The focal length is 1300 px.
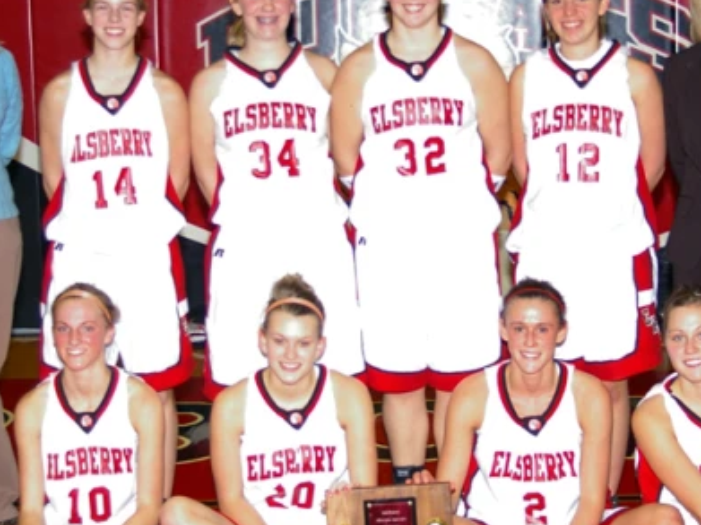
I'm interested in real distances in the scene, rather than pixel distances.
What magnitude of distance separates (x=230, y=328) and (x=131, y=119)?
0.69m

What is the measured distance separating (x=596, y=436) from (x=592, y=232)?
0.64 metres

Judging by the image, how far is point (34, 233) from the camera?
6888 millimetres

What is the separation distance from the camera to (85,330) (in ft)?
11.7

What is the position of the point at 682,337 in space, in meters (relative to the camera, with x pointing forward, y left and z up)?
(3.37, -0.86, -0.20)

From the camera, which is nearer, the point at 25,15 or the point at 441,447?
the point at 441,447

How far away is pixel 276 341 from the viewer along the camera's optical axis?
140 inches

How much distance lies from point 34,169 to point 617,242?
388 centimetres

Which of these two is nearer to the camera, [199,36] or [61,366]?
[61,366]

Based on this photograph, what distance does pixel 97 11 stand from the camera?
381 cm

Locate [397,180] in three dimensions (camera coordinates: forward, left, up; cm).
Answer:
(384, -14, 25)

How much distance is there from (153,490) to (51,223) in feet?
2.98

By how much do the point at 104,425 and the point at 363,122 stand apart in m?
1.16

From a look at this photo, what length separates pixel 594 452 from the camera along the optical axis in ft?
11.4

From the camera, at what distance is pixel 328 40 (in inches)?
263

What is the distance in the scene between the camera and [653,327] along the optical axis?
3967mm

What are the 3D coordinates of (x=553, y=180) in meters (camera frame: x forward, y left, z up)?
(3.85, -0.61, 0.25)

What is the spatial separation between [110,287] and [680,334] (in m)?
1.63

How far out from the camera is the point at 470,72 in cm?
386

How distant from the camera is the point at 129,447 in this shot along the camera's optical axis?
364cm
